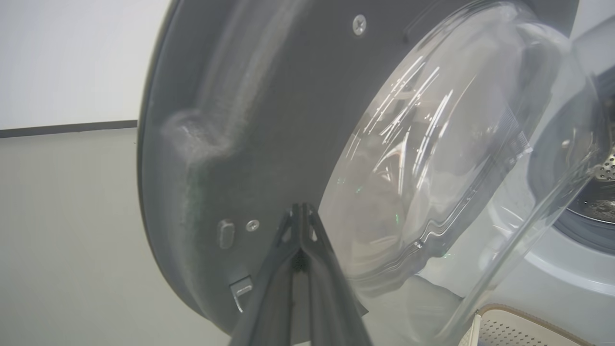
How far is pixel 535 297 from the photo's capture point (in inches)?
18.39

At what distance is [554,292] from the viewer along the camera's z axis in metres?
0.44

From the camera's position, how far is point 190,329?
53.9 centimetres

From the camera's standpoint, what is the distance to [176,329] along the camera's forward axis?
0.54 meters

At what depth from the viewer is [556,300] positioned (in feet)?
1.45

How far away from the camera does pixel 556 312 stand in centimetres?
45.2

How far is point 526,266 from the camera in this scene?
1.476 feet

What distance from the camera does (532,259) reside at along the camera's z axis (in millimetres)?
436
